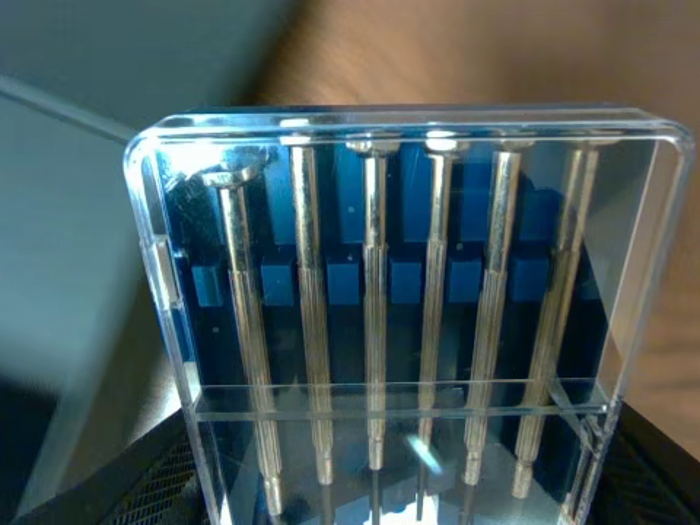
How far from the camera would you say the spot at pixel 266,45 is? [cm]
25.2 centimeters
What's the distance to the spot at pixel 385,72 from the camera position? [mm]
253 millimeters
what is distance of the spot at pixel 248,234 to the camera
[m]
0.065 meters
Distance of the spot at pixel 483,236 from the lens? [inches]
2.5 inches
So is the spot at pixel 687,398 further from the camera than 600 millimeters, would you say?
no
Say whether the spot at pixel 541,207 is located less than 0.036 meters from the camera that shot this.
no
